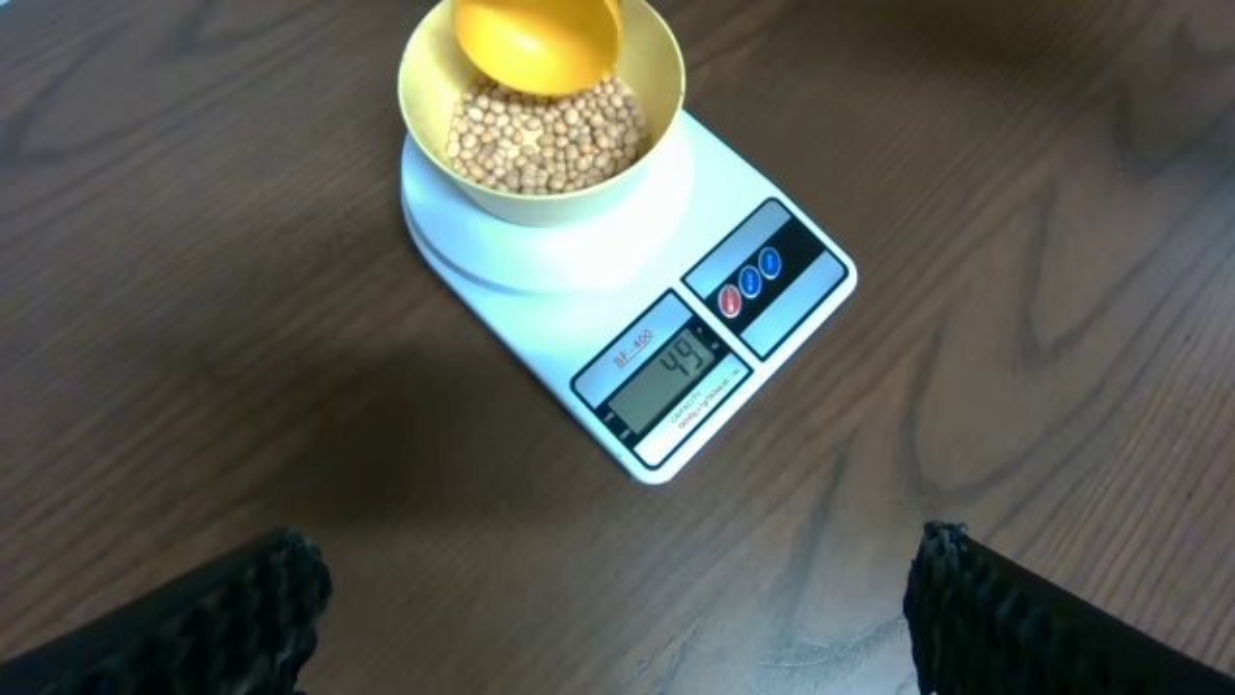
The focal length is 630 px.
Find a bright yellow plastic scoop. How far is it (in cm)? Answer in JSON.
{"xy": [543, 45], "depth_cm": 26.0}
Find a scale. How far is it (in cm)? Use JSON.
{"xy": [653, 302], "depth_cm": 29.3}
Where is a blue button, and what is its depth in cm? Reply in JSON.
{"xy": [768, 259], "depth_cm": 30.4}
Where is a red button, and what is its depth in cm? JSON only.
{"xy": [730, 298], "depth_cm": 29.8}
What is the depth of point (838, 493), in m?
0.288
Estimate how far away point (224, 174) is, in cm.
33.7
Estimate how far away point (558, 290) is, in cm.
28.5
